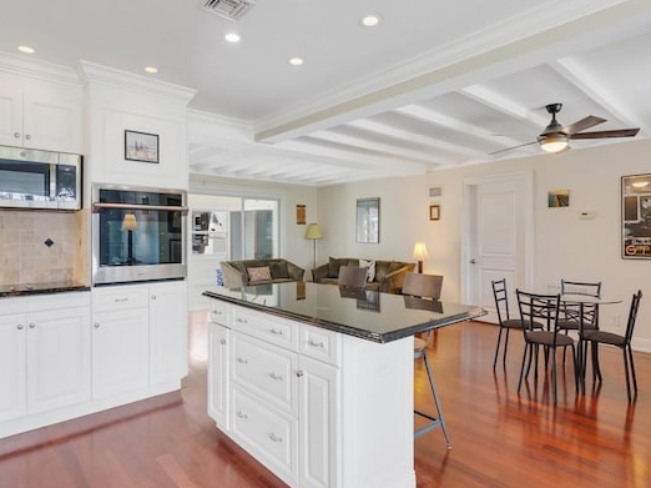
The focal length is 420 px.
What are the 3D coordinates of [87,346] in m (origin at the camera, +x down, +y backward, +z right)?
(0.76, -3.14, -1.77)

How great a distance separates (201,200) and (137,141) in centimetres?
499

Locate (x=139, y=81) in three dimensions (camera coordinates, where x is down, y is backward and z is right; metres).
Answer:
(-1.30, -3.29, -1.50)

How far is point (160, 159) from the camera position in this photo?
11.5 feet

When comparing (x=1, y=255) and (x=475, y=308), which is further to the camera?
(x=1, y=255)

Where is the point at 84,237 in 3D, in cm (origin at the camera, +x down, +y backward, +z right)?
(-5, -327, -189)

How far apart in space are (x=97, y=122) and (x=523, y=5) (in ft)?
9.85

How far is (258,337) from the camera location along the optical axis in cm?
244

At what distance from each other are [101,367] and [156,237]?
1070 millimetres

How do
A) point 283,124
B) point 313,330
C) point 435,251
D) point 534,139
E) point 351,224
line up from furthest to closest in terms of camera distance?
point 351,224
point 435,251
point 534,139
point 283,124
point 313,330

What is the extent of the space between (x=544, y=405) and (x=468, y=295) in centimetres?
337

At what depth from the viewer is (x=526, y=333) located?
3806 millimetres

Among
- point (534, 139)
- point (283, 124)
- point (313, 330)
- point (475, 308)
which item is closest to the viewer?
point (313, 330)

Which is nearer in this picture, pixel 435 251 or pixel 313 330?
pixel 313 330

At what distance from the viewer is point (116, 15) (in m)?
2.33

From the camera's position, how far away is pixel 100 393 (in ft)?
10.5

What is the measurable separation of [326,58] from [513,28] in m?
1.21

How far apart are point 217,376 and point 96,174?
5.86 ft

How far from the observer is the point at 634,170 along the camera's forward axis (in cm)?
487

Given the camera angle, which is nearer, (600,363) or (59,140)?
(59,140)

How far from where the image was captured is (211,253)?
846cm

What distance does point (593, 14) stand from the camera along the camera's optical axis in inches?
81.1

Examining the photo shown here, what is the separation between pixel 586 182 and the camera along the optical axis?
17.2ft
